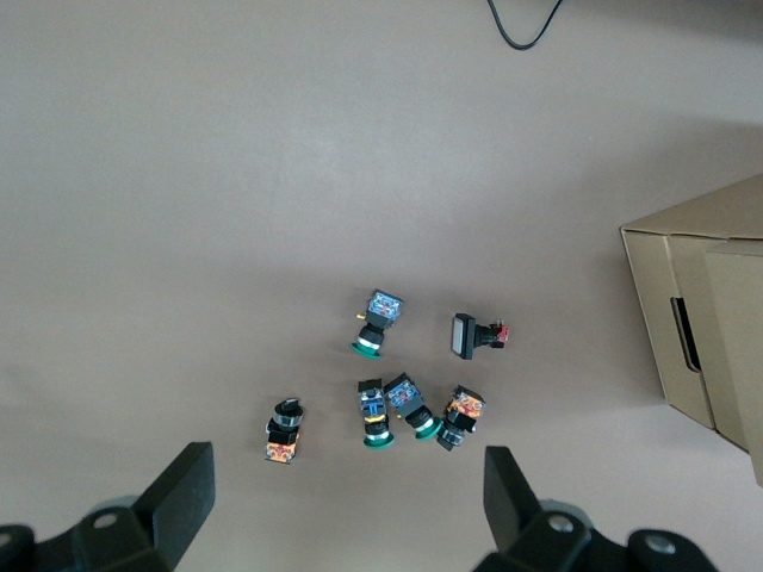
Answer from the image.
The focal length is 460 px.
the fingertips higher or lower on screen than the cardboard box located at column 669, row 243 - Lower
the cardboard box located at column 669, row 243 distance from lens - 0.47 m
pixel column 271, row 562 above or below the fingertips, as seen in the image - Below
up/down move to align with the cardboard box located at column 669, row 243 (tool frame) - Up by 0.07 m
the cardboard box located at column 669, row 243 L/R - Right
